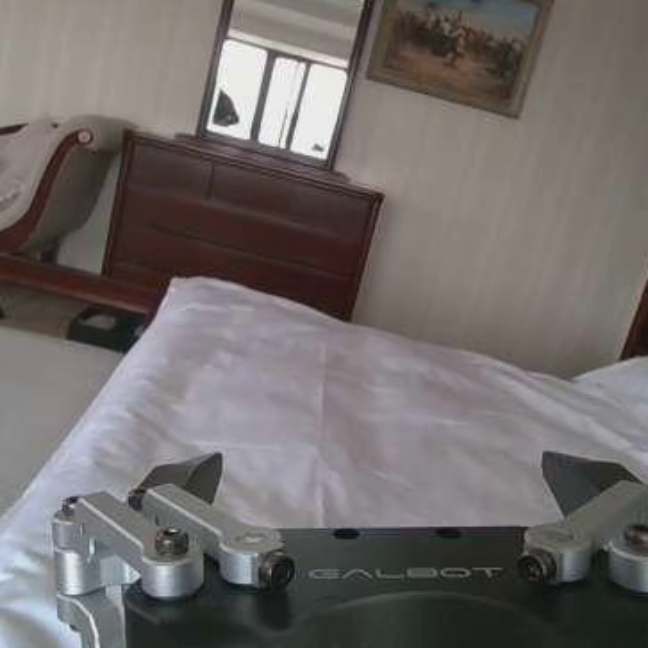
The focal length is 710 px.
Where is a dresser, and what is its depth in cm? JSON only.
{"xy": [202, 207], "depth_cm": 310.9}
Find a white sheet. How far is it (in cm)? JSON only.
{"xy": [345, 425], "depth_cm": 107.8}
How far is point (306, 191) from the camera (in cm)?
311.9
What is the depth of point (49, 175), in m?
2.78
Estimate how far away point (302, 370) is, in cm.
125.7
